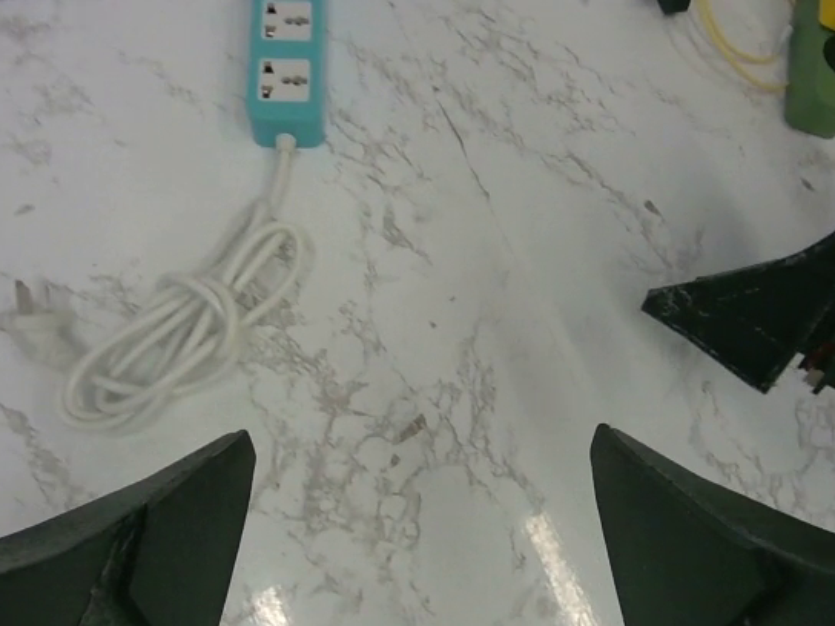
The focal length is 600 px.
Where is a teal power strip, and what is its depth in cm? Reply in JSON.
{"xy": [286, 69], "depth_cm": 40.2}
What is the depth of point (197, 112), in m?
0.424
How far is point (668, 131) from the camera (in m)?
0.453
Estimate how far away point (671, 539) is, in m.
0.101
